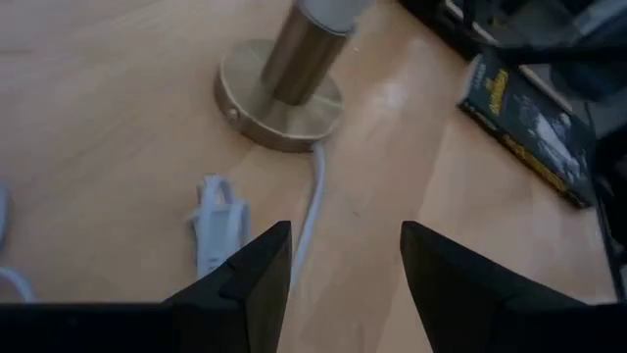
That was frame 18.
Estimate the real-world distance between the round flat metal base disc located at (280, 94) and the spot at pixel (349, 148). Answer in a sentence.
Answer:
That's roughly 0.072 meters.
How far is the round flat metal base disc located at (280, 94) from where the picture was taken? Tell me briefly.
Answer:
0.214 meters.
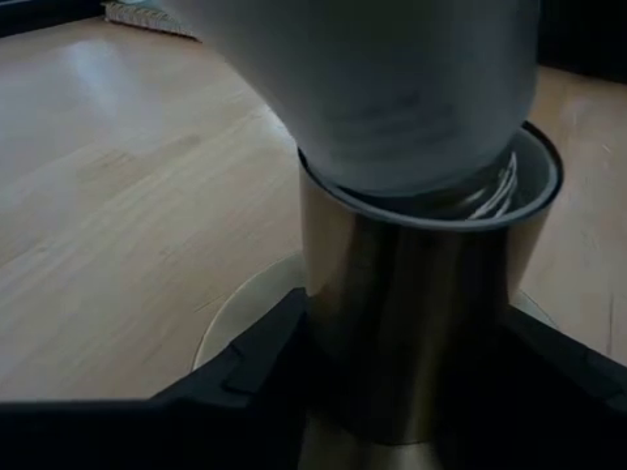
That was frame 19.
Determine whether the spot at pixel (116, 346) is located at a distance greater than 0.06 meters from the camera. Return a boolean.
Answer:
True
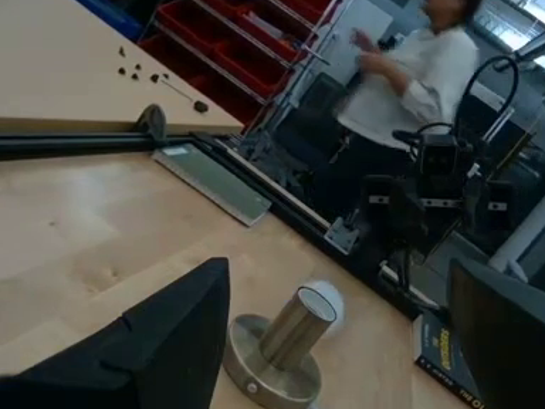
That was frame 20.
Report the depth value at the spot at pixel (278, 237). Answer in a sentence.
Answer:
The spot at pixel (278, 237) sits about 0.678 meters away.
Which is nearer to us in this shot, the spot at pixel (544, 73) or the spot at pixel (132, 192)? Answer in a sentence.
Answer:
It looks like the spot at pixel (132, 192) is nearer.
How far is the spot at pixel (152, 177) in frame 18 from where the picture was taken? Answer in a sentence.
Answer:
Its depth is about 0.169 meters.
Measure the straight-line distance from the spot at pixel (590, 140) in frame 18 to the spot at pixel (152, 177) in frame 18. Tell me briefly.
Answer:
About 0.580 meters.
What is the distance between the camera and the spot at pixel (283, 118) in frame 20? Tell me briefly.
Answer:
Roughly 3.654 meters from the viewpoint.
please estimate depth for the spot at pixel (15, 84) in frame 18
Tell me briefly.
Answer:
0.161 meters or so.
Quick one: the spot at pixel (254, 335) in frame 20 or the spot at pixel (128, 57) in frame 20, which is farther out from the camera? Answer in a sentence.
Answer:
It's the spot at pixel (128, 57) in frame 20.
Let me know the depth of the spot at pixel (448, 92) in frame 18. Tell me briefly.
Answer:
Roughly 0.392 meters from the viewpoint.
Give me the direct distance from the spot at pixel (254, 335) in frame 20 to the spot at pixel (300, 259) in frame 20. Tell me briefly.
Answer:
Best guess: 0.265 meters.
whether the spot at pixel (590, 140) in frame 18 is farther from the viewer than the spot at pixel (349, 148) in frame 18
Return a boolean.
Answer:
True
